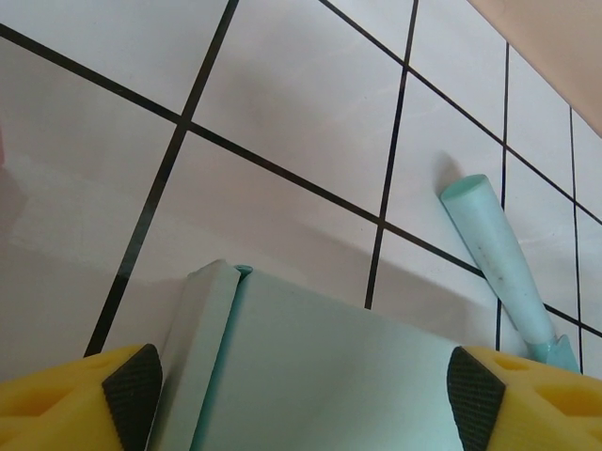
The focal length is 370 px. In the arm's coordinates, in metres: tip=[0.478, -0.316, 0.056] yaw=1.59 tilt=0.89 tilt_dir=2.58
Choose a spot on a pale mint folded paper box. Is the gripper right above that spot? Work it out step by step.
Pale mint folded paper box: pixel (320, 377)
Going straight down, the gripper lands at: (304, 363)
Error right in the picture ≈ 0.002 m
Error up in the picture ≈ -0.003 m
Picture right, in the arm's axes = (cos(yaw), sin(yaw)) = (cos(1.59), sin(1.59)) = (-0.019, 1.000)
Picture up, in the arm's axes = (-sin(yaw), cos(yaw)) = (-1.000, -0.019)
Move = error right * picture right + error up * picture up = 0.002 * (-0.019, 1.000) + (-0.003) * (-1.000, -0.019) = (0.003, 0.002) m
New position = tip + move = (0.478, -0.316) + (0.003, 0.002) = (0.481, -0.314) m
Distance to move = sqrt(0.003^2 + 0.002^2) = 0.004 m
Lined up (within 0.02 m)? 0.004 < 0.02, so yes
